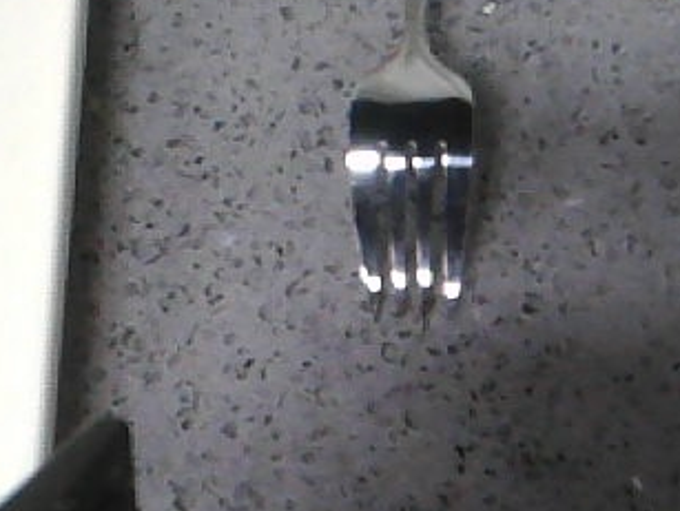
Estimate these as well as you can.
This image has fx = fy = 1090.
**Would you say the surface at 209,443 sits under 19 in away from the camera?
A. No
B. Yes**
B. Yes

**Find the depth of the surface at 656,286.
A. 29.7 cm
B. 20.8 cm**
B. 20.8 cm

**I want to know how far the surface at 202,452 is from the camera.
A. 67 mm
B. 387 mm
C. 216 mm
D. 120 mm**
C. 216 mm

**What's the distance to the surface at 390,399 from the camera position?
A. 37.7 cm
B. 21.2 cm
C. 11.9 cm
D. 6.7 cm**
B. 21.2 cm

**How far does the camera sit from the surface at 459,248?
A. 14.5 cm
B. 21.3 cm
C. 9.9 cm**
B. 21.3 cm

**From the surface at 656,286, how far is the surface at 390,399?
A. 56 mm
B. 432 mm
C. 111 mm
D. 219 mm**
A. 56 mm

